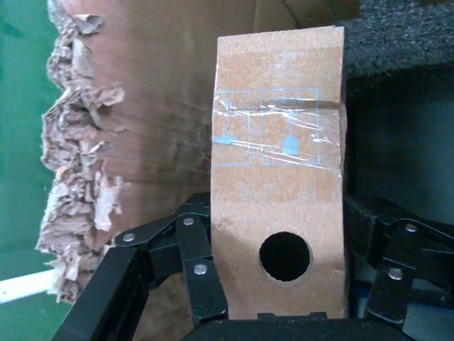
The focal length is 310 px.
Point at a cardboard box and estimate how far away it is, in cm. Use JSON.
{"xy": [277, 134], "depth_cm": 12.5}
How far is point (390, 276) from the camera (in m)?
0.089
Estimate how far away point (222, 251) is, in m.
0.125
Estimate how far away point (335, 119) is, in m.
0.123
